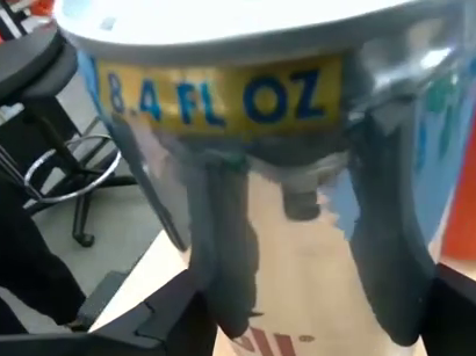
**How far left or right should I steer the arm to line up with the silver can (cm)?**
Left by 1.0 centimetres

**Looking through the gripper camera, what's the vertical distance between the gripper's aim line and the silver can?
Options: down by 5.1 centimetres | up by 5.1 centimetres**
up by 5.1 centimetres

